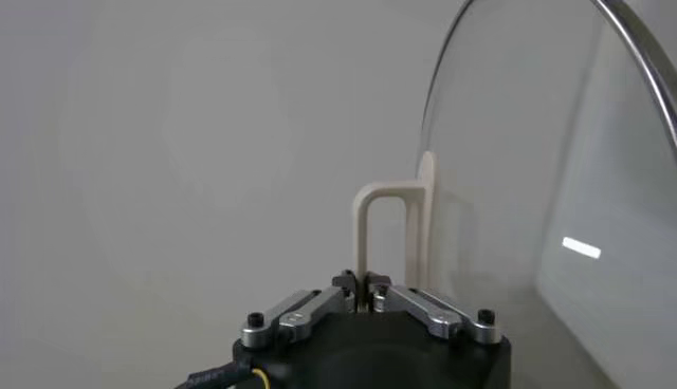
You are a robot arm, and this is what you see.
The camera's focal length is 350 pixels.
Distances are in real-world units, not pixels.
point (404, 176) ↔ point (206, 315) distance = 17.2 inches.
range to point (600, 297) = 15.4 inches.
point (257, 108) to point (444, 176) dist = 12.4 inches.
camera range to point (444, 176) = 21.6 inches.
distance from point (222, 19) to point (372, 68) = 9.4 inches.
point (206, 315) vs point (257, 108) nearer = Point (257, 108).
